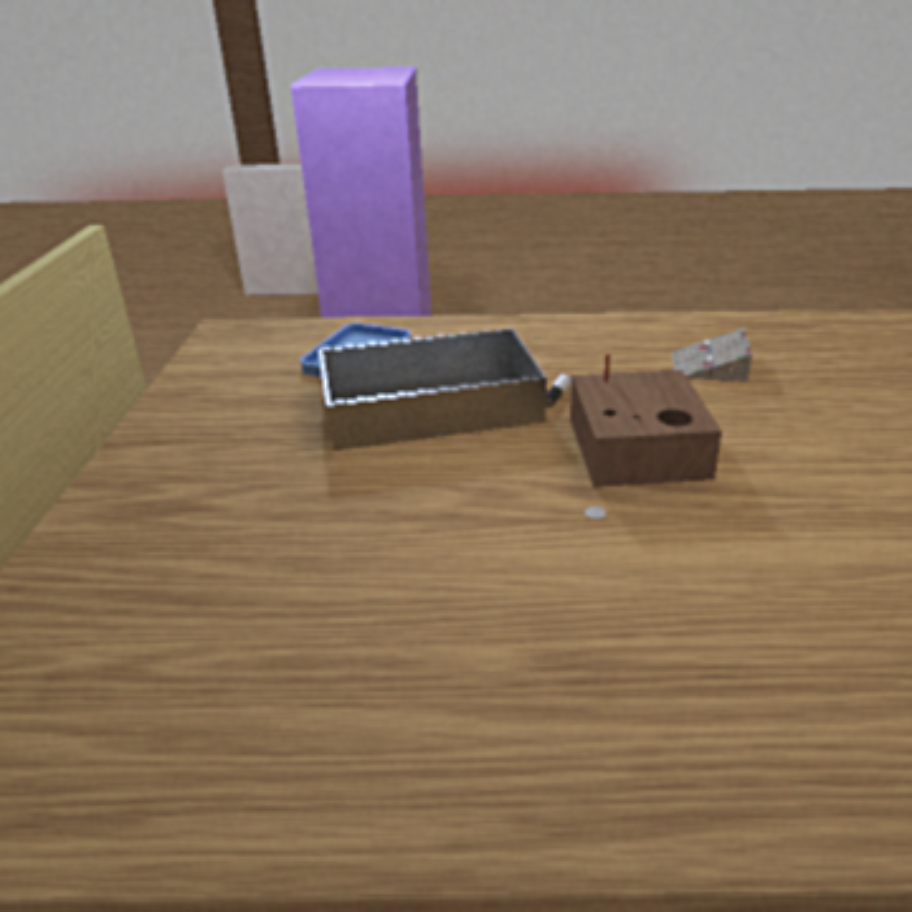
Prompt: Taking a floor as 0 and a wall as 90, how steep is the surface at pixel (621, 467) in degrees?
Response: 90

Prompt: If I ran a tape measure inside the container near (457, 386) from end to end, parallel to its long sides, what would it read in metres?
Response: 0.251

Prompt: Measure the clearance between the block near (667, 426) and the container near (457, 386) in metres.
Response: 0.030

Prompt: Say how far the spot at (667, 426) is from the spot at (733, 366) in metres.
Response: 0.266

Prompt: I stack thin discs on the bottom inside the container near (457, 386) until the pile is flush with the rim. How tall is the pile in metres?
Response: 0.059

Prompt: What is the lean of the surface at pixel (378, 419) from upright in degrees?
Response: 0

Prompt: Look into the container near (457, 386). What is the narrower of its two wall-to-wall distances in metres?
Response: 0.150

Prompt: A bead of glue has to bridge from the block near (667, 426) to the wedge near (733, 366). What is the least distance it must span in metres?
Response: 0.100

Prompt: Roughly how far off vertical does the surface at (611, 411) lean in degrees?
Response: 90

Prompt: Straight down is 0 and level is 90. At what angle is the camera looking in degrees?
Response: 59

